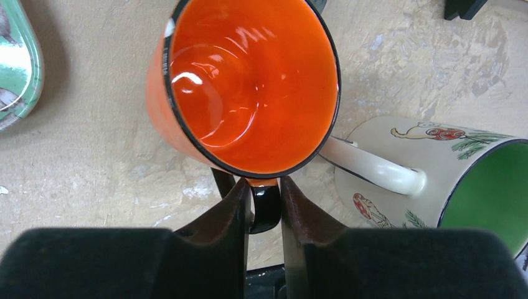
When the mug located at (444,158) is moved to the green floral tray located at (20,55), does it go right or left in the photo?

left

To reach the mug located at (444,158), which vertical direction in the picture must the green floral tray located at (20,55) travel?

down

